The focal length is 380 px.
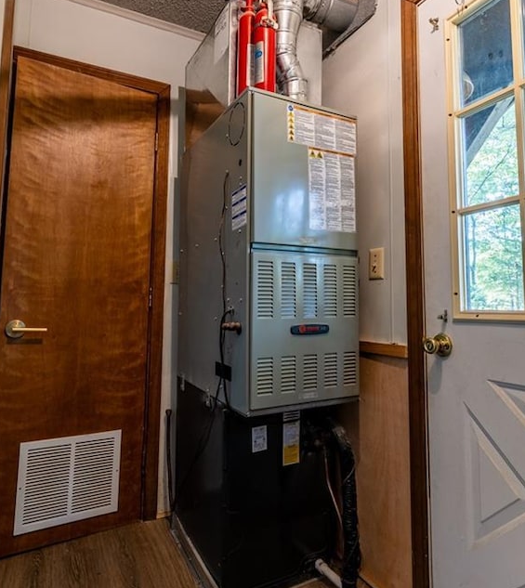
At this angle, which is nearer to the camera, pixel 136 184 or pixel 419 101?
pixel 419 101

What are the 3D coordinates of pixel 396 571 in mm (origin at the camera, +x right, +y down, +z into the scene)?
(502, 1045, 1408)

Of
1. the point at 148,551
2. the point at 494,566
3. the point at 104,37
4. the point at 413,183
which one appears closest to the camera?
the point at 494,566

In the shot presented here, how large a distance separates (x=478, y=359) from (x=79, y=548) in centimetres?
188

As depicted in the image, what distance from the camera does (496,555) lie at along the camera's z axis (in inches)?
43.7

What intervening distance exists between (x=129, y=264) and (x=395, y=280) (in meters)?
1.33

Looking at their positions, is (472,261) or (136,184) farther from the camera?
(136,184)

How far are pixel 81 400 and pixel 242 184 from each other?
52.3 inches

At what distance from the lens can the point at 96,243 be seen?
1.90 m

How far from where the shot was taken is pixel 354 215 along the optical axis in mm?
1531

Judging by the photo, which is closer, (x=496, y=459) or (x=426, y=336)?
(x=496, y=459)

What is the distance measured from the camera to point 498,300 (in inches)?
45.7

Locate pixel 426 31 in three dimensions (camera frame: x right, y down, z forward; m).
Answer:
(0.60, -0.96, 1.40)

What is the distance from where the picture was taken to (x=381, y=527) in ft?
4.85

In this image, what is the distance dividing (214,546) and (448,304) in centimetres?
126

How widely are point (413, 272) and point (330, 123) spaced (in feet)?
2.20

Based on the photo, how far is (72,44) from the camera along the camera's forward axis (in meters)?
1.94

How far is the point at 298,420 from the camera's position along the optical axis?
153cm

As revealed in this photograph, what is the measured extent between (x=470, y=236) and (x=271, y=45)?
3.49ft

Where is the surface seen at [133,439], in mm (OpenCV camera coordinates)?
(-680, 767, 1947)

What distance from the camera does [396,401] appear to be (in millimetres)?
1440

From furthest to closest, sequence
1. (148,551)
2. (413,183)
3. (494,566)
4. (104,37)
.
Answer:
(104,37), (148,551), (413,183), (494,566)

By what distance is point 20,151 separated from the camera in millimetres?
1745
